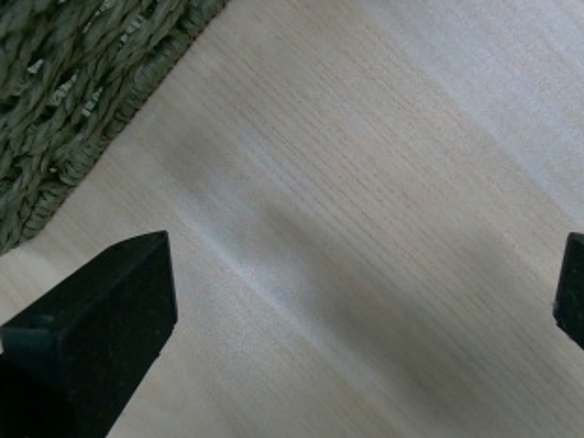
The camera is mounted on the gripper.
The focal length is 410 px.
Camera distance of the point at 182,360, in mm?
132 millimetres.
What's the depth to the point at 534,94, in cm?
10.0 centimetres.
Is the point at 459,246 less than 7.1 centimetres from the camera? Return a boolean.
False
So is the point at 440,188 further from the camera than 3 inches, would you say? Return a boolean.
True
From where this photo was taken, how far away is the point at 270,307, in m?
0.123 metres.
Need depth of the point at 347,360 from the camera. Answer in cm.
12.1 centimetres.
